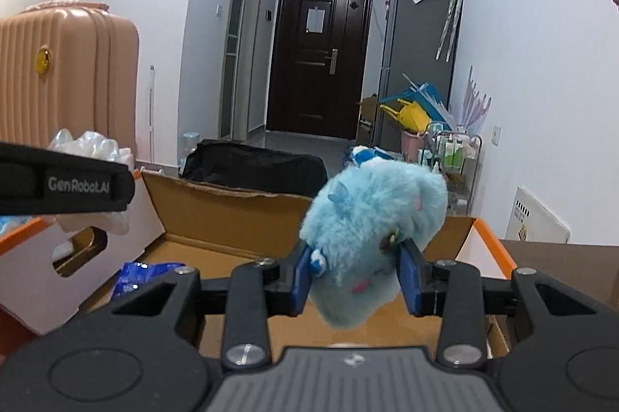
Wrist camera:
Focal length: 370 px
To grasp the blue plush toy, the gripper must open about 0.04 metres.
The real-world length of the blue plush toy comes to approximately 0.07 metres.
